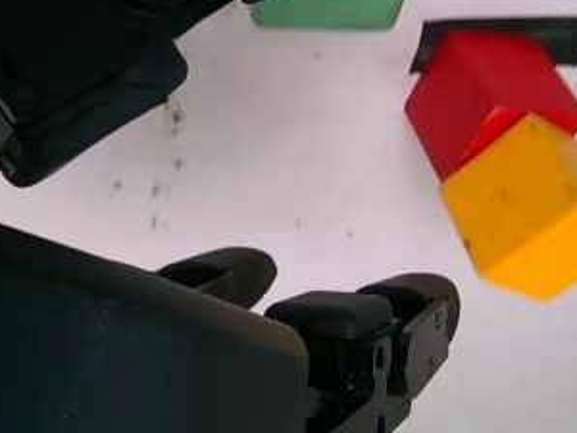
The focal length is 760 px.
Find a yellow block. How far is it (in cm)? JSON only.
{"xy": [537, 208], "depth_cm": 26.8}
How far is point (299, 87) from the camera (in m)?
0.333
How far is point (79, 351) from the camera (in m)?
0.065
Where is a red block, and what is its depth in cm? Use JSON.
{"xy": [483, 81], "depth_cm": 29.5}
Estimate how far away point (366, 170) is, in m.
0.384
